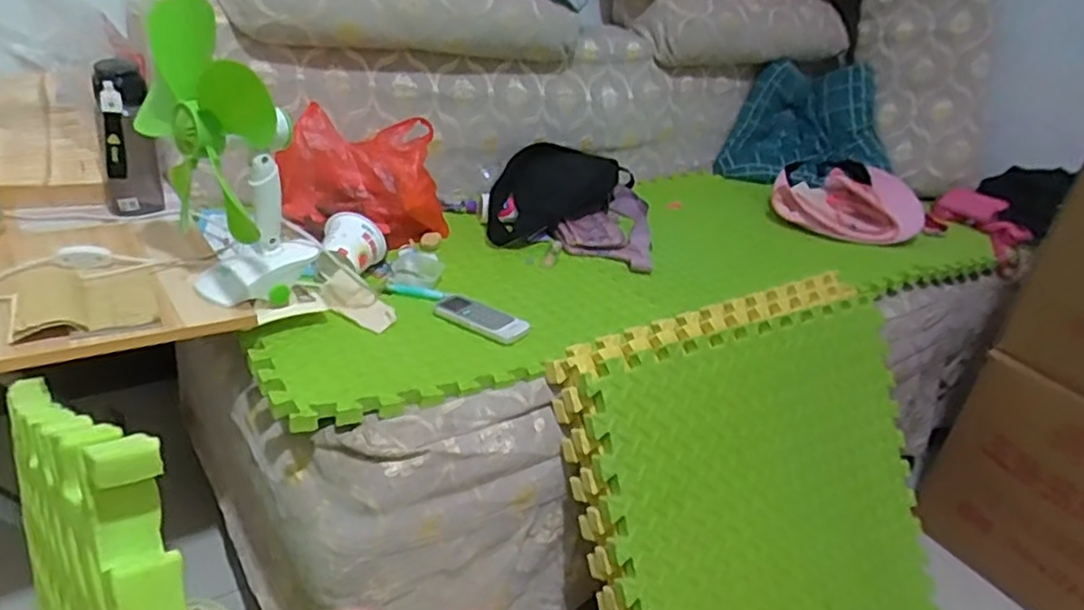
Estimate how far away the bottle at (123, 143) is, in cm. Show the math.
Edges: (114, 57), (137, 215)
Physical span ≈ 21.8 cm
Span in the image = sqrt((137 - 114)^2 + (215 - 57)^2) = 160 px
Focal length ≈ 690 px
Depth = focal length * physical span / span in the image = 690 * 21.8 / 160 = 94.0 cm
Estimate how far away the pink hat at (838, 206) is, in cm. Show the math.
Edges: (771, 205), (923, 206)
Physical span ≈ 33.9 cm
Span in the image = sqrt((923 - 771)^2 + (206 - 205)^2) = 152 px
Depth = focal length * physical span / span in the image = 690 * 33.9 / 152 = 153.9 cm
